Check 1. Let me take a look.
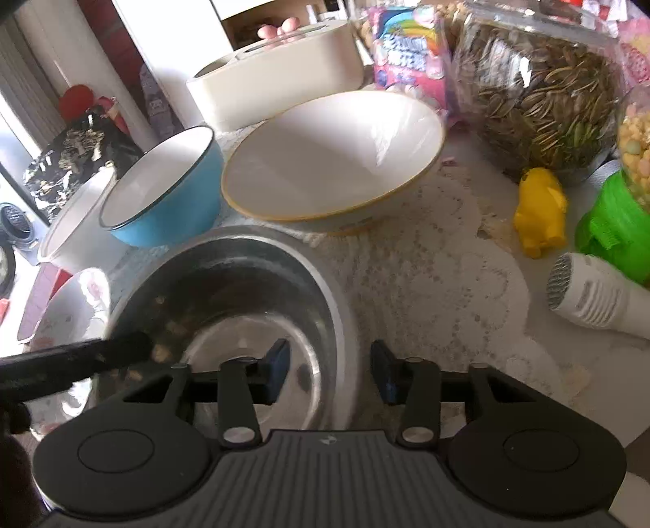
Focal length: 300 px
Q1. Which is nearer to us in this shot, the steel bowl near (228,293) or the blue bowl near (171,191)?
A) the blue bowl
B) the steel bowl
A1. B) the steel bowl

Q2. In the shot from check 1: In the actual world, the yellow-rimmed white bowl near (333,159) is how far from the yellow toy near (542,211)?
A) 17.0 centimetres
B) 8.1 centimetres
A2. A) 17.0 centimetres

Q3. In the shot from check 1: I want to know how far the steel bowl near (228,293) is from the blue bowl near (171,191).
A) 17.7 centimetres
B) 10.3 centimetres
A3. B) 10.3 centimetres

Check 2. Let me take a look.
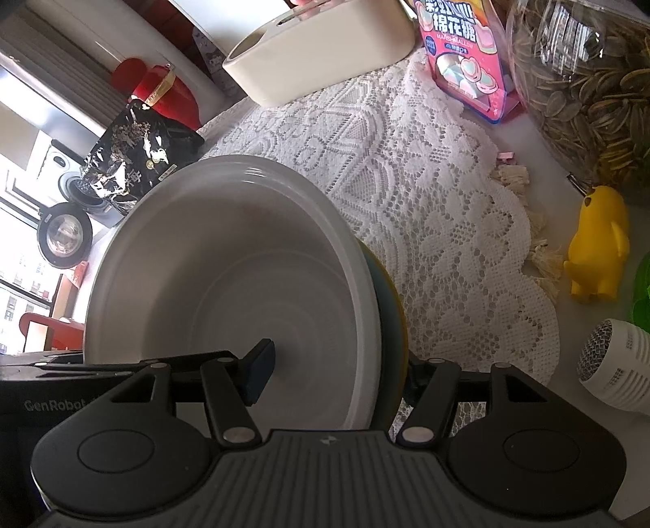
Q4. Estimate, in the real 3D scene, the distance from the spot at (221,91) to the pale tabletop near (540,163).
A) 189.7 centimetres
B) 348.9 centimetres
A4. A) 189.7 centimetres

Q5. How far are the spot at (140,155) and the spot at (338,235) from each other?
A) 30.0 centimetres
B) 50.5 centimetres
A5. B) 50.5 centimetres

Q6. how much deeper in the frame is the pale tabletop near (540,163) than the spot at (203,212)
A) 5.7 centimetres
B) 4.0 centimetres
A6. B) 4.0 centimetres

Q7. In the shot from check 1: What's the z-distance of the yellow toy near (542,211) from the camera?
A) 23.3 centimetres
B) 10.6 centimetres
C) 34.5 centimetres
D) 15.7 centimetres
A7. D) 15.7 centimetres

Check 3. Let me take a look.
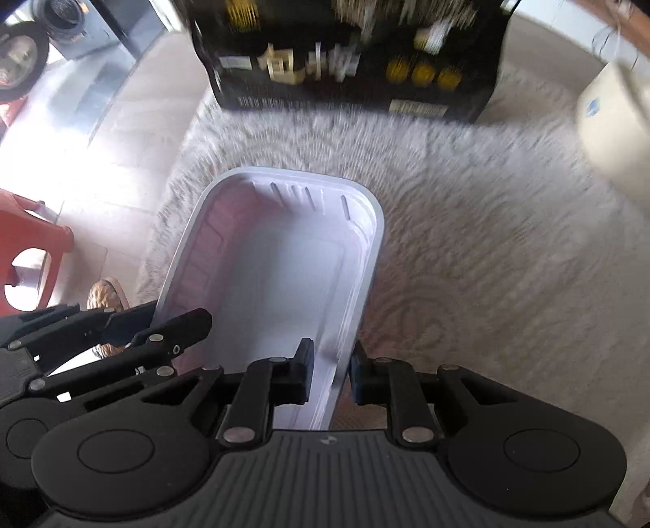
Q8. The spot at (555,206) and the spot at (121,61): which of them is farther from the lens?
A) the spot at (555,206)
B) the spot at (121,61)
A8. B) the spot at (121,61)

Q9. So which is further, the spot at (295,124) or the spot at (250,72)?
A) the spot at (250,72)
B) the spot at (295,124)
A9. B) the spot at (295,124)

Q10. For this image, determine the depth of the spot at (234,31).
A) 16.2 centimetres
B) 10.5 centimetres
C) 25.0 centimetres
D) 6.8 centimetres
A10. A) 16.2 centimetres

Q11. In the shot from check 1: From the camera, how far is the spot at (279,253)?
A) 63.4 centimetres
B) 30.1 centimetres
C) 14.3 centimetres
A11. C) 14.3 centimetres

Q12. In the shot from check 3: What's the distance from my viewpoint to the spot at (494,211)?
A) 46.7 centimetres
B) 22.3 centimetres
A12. B) 22.3 centimetres

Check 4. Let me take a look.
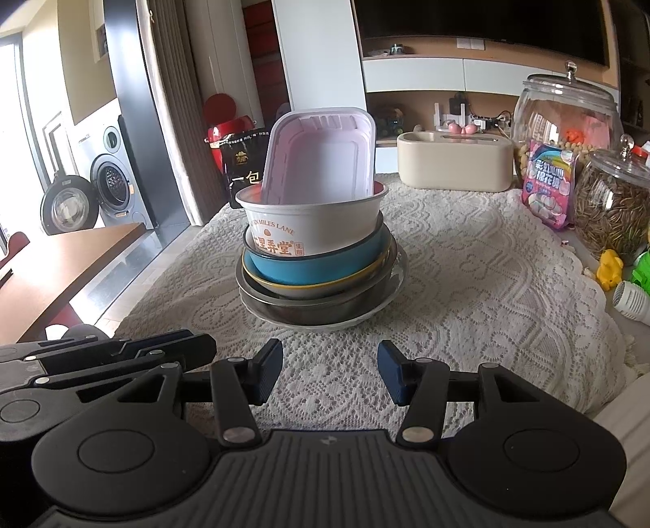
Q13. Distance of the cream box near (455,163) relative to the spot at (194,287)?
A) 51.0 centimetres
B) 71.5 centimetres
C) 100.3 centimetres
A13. A) 51.0 centimetres

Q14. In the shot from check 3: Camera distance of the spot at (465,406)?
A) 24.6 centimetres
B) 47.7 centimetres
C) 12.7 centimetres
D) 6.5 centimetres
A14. D) 6.5 centimetres

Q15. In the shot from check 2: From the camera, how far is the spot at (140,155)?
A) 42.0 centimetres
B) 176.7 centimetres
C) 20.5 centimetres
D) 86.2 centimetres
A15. A) 42.0 centimetres

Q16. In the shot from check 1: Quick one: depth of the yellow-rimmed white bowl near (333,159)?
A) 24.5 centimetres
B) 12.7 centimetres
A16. A) 24.5 centimetres

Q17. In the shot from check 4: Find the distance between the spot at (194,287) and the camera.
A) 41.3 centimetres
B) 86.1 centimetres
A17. A) 41.3 centimetres

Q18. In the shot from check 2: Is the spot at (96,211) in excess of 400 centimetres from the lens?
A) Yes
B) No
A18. B) No

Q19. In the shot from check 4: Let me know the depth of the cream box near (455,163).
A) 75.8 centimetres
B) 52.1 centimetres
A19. B) 52.1 centimetres

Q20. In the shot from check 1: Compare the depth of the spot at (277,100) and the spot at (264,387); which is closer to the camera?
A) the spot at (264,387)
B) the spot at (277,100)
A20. A) the spot at (264,387)

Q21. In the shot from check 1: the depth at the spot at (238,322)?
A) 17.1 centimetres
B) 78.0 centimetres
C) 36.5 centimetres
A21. A) 17.1 centimetres

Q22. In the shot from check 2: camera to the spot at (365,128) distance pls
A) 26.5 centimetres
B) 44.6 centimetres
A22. A) 26.5 centimetres

